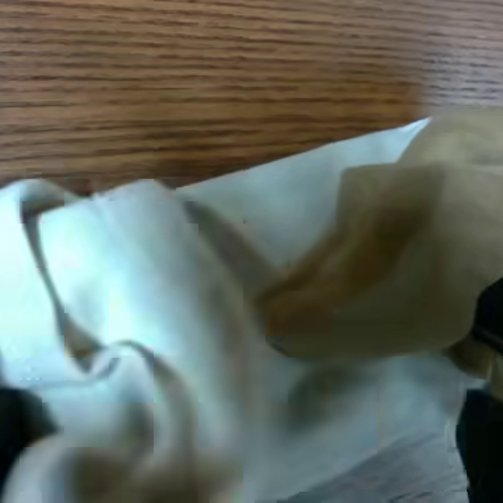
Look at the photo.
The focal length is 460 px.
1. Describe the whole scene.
A crumpled, folded piece of pale fabric, white in places and tan in others, lies across a brown wood-grain surface. Dark parts, probably of the gripper, show at the left and right edges. The lower part of the picture is blurry.
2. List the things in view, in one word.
Fabric
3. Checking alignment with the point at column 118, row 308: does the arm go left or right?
Left
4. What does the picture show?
It shows a close view of rumpled white and tan fabric on a wood-grain surface, with dark shapes at both side edges.
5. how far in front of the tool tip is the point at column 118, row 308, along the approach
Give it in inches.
Around 0.7 inches
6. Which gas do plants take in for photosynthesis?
Carbon dioxide
